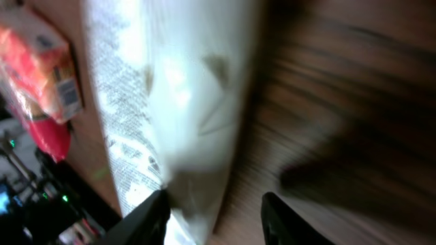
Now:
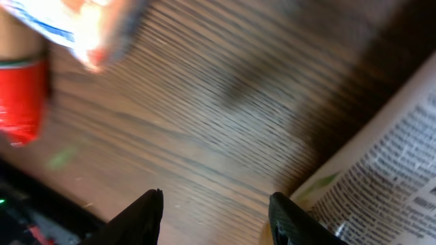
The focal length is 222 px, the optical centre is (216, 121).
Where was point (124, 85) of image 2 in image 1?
[91, 127]
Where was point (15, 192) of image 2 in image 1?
[73, 193]
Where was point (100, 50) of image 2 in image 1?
[56, 114]
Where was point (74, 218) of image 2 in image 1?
[103, 215]
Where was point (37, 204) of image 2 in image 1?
[83, 203]
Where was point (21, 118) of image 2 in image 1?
[53, 146]
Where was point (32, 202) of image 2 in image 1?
[81, 201]
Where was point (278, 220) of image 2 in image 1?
on the gripper
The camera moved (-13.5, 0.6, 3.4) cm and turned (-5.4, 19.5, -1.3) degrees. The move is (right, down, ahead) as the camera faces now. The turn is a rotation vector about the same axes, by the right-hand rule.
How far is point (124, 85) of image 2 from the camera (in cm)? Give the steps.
Same point in image 1: (91, 127)
Lens distortion: small
With the camera's turn undone = (91, 127) rotated by (5.4, -19.5, 1.3) degrees = (-39, 100)
Parallax in x = -39 − 124 = -163 px
Pixels from centre = -39 − 216 = -255 px
Depth = (focal length × move right − pixels from centre × move ahead) ÷ parallax = (222 × (-13.5) − (-255) × 3.4) ÷ (-163) = (-2997 − (-867)) ÷ (-163) = -2130 ÷ (-163) = 13.1 cm
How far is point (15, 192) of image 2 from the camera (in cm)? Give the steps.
Same point in image 1: (73, 193)
Lens distortion: small
With the camera's turn undone = (73, 193) rotated by (5.4, -19.5, 1.3) degrees = (-65, 187)
Parallax in x = -65 − 15 = -80 px
Pixels from centre = -65 − 216 = -281 px
Depth = (focal length × move right − pixels from centre × move ahead) ÷ parallax = (222 × (-13.5) − (-281) × 3.4) ÷ (-80) = (-2997 − (-955.4)) ÷ (-80) = -2041.6 ÷ (-80) = 25.5 cm
